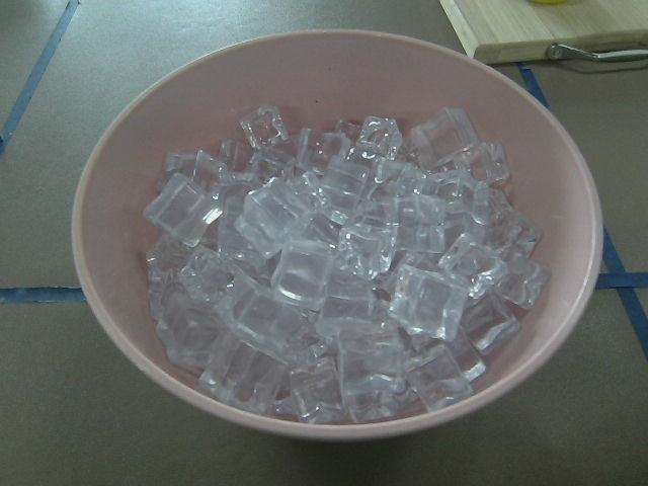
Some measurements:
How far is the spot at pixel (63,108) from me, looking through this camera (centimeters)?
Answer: 36.2 cm
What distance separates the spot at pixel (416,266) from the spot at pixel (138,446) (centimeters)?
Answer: 15.6 cm
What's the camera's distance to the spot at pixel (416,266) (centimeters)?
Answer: 20.0 cm
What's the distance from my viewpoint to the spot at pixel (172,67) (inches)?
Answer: 15.4 in
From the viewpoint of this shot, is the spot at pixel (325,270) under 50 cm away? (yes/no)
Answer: yes
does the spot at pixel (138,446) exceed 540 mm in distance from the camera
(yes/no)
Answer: no
